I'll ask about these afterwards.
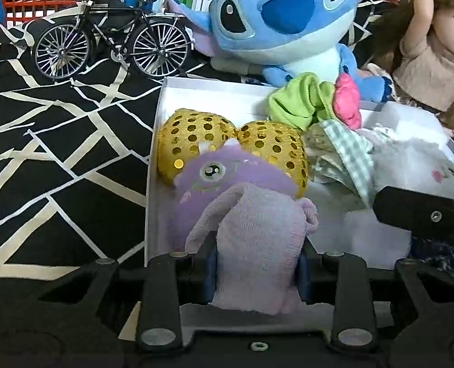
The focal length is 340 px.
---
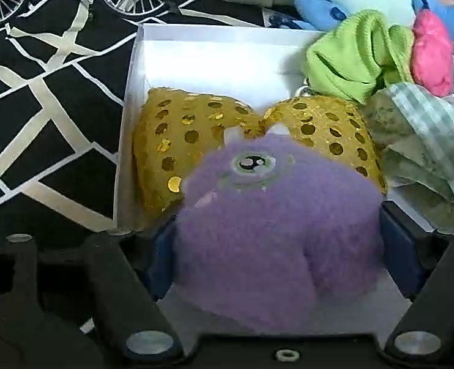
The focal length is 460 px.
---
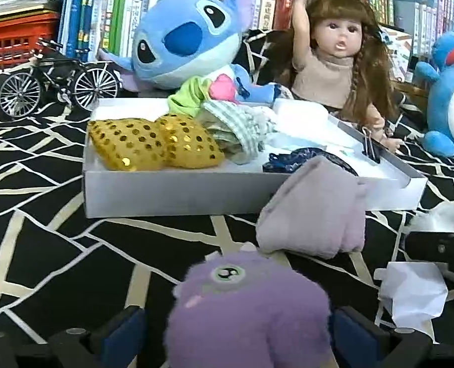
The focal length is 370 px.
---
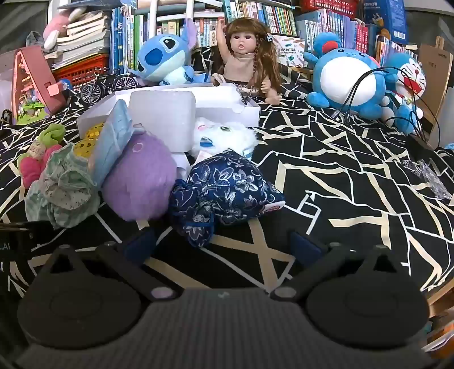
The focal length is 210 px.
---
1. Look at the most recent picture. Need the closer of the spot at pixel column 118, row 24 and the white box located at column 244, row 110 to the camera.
white box located at column 244, row 110
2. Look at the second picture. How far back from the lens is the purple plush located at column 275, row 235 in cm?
12.3
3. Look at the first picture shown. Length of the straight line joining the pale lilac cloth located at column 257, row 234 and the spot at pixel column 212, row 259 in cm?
1.9
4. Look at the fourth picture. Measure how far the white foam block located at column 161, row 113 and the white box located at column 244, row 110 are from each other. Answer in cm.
16.6
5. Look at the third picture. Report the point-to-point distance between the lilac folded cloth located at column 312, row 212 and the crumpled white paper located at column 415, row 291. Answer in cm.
7.8
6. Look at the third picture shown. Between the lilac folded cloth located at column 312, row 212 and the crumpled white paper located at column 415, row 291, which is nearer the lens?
crumpled white paper
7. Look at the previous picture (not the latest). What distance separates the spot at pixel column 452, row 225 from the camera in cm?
22.9
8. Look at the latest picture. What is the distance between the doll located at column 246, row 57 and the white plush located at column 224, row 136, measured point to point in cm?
36.8
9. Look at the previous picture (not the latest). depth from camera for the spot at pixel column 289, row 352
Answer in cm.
12.4
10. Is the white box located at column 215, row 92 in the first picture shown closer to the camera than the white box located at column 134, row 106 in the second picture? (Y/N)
N
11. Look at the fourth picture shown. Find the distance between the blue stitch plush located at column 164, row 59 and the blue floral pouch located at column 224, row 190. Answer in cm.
44.2
